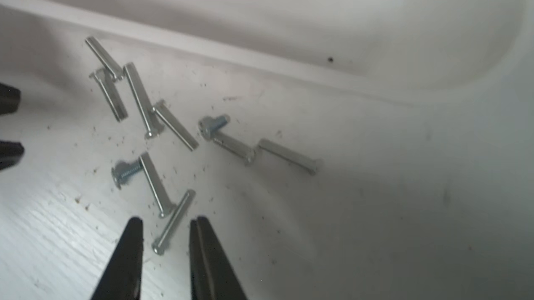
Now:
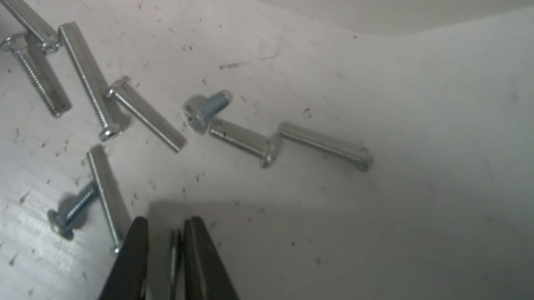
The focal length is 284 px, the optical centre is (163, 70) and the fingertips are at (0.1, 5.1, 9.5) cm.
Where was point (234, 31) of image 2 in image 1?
[234, 76]
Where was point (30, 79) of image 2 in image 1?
[105, 96]
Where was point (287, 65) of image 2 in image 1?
[268, 101]
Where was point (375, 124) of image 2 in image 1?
[324, 145]
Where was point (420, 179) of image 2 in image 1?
[352, 184]
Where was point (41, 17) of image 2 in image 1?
[113, 59]
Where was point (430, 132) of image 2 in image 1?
[362, 154]
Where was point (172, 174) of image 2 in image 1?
[187, 165]
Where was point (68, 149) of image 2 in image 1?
[124, 142]
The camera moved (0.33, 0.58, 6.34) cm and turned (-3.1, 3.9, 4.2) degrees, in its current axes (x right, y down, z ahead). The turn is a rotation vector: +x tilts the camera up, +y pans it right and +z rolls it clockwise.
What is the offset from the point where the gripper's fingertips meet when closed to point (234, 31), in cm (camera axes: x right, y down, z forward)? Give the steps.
Match in image 1: (234, 76)
Lens distortion: small, but non-square pixels can throw off triangulation
Depth by eye ~ 11.2 cm
Right of the camera = (x - centre x) * depth / focal length = (234 - 163) * 11.2 / 284 = 2.8 cm
Down from the camera = (y - centre y) * depth / focal length = (31 - 70) * 11.2 / 284 = -1.5 cm
From the fingertips = (right, down, depth) - fingertips = (2.8, -1.5, 11.2) - (0.1, 5.1, 9.5) = (2.7, -6.6, 1.7) cm
Would the fingertips close on that exact spot? no
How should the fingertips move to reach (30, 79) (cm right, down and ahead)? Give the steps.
Match in image 1: (105, 96)
Lens distortion: small
Corrected for the turn = (105, 96) rotated by (3.1, -3.9, -4.2) degrees = (86, 86)
Parallax in x = 86 - 30 = 56 px
Pixels from centre = 86 - 163 = -77 px
Depth = (focal length * move right - pixels from centre * move ahead) / parallax = (284 * 0.33 - (-77) * 6.34) / 56 = (93.72 - (-488.18)) / 56 = 581.9 / 56 = 10.4 cm
Right of the camera = (x - centre x) * depth / focal length = (30 - 163) * 10.4 / 284 = -4.9 cm
Down from the camera = (y - centre y) * depth / focal length = (79 - 70) * 10.4 / 284 = 0.3 cm
From the fingertips = (right, down, depth) - fingertips = (-4.9, 0.3, 10.4) - (0.1, 5.1, 9.5) = (-5.0, -4.8, 0.9) cm
Would the fingertips close on that exact spot? no
